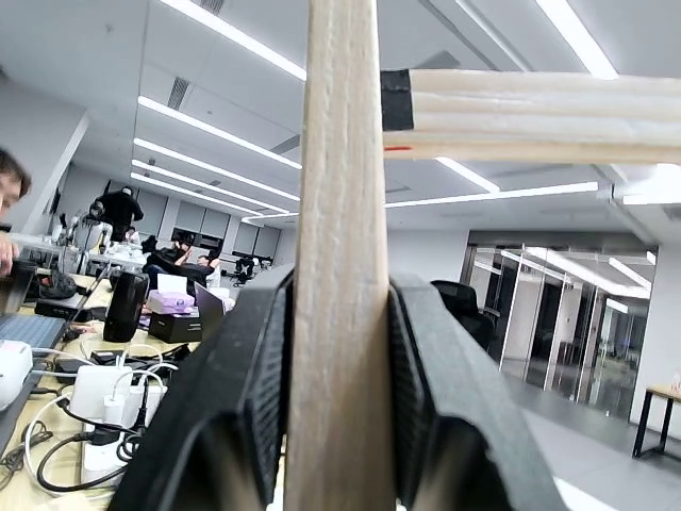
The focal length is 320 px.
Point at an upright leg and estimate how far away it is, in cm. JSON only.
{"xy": [341, 267], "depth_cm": 8.0}
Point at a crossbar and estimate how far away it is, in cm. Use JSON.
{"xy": [532, 116], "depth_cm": 13.0}
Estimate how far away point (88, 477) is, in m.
0.425
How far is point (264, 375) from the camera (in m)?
0.060
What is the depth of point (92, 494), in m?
0.404
